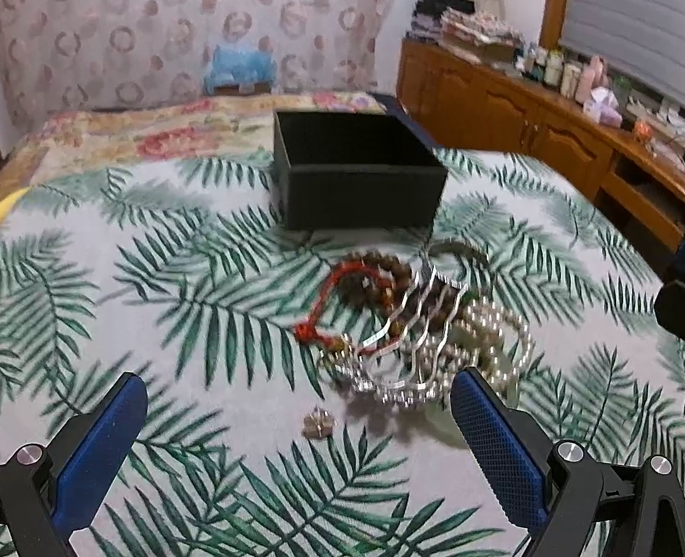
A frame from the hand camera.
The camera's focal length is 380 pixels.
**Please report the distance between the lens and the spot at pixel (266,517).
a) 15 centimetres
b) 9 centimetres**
a

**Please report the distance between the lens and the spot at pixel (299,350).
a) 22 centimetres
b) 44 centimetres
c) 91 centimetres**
a

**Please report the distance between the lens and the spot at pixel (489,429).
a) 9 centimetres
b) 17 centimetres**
a

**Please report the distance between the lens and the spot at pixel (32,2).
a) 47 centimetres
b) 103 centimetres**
b

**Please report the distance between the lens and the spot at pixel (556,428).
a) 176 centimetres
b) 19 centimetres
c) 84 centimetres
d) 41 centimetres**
b

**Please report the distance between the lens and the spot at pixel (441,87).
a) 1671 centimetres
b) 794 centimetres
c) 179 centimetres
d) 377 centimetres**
c

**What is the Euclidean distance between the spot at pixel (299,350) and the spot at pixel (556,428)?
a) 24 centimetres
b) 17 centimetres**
b

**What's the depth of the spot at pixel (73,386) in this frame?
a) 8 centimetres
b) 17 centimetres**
b

